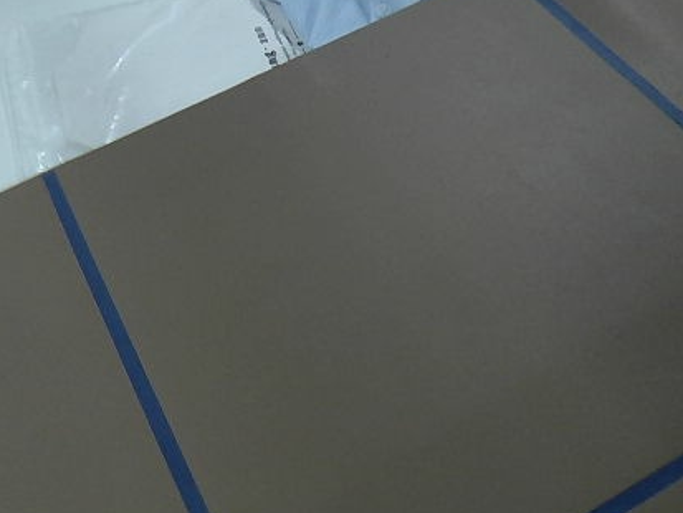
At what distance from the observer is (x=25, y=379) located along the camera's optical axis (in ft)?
1.541

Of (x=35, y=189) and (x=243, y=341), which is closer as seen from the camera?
(x=243, y=341)

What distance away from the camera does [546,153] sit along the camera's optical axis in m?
0.532

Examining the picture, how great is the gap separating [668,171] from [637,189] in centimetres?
2.7

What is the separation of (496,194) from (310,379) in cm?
17.9

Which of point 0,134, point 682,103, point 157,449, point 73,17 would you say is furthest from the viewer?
point 73,17

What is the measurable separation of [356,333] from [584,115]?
23.2 centimetres

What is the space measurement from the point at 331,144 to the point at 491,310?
0.565 feet

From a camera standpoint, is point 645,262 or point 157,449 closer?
point 157,449

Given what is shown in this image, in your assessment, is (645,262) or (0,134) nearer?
(645,262)

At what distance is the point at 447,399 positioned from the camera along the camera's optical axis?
0.438m

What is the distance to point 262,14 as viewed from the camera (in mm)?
781

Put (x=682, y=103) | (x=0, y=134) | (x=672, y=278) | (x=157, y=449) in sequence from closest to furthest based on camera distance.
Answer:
(x=157, y=449), (x=672, y=278), (x=682, y=103), (x=0, y=134)

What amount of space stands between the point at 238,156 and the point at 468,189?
0.165m

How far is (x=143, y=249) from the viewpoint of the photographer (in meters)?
0.517

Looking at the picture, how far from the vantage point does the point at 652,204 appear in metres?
0.501

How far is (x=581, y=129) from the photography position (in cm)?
54.1

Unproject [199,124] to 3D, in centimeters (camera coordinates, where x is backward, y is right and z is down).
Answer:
(-57.5, -10.5, -9.7)

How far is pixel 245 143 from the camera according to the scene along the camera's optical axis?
56.2cm

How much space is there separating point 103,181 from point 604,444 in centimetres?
37.7

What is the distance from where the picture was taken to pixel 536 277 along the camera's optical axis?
0.478 m

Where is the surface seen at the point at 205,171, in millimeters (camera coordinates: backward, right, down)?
(-550, -96, -60)

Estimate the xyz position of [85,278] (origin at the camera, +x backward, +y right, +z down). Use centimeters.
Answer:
(-50.8, -16.9, 1.5)
